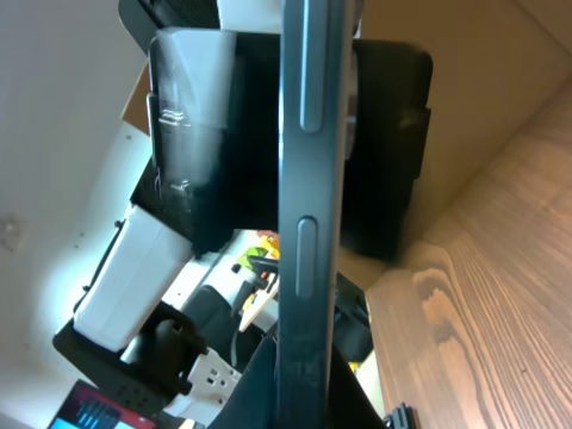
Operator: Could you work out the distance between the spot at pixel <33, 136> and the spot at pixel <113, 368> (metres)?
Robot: Taking depth into account, the spot at pixel <33, 136> and the spot at pixel <113, 368> are 3.22 metres apart.
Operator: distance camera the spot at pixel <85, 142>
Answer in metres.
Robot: The depth at the spot at pixel <85, 142> is 2.96 metres.
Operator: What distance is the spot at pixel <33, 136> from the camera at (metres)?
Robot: The estimated depth of the spot at pixel <33, 136> from the camera is 2.97 metres.
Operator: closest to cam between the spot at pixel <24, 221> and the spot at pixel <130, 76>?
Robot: Checking the spot at pixel <24, 221> against the spot at pixel <130, 76>, the one with less depth is the spot at pixel <130, 76>.
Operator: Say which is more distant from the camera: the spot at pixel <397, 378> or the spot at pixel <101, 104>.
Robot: Of the spot at pixel <397, 378> and the spot at pixel <101, 104>, the one with the larger depth is the spot at pixel <101, 104>.
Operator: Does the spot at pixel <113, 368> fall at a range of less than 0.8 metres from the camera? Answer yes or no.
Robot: yes
